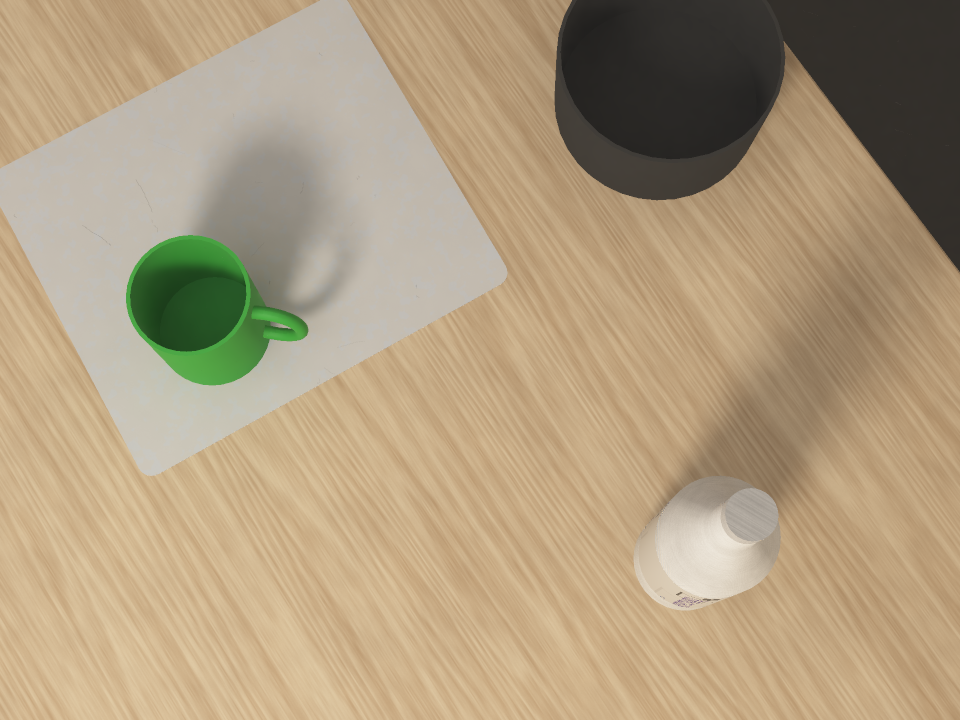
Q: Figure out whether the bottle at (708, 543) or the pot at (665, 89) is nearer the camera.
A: bottle
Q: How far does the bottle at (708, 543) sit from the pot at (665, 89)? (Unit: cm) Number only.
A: 44.8
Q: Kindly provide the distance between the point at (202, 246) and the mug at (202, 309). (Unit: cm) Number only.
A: 9.1
